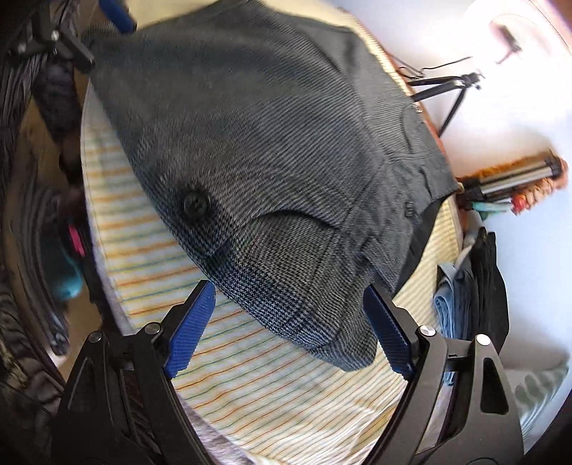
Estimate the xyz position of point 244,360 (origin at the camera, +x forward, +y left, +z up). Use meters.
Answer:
(0.130, 0.030, -0.090)

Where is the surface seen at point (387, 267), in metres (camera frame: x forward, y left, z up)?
(0.169, -0.083, -0.032)

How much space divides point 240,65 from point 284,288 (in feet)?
0.576

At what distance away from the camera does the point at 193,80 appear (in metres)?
0.127

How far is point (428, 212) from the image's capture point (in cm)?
24.9

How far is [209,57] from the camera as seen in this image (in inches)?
5.25

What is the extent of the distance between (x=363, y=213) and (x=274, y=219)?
0.075 m

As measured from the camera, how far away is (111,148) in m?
0.110

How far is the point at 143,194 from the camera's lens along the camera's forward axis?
119mm

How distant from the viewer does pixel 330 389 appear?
0.155 metres

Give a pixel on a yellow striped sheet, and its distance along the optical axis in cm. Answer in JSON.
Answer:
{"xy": [250, 393], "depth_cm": 12.6}

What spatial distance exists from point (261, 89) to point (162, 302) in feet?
0.548

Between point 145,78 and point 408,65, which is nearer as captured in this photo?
point 145,78

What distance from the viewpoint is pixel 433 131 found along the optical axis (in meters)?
0.401

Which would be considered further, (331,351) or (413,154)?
(413,154)

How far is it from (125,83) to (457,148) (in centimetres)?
62.6

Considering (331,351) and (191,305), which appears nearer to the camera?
(191,305)

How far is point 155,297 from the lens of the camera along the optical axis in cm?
11.1
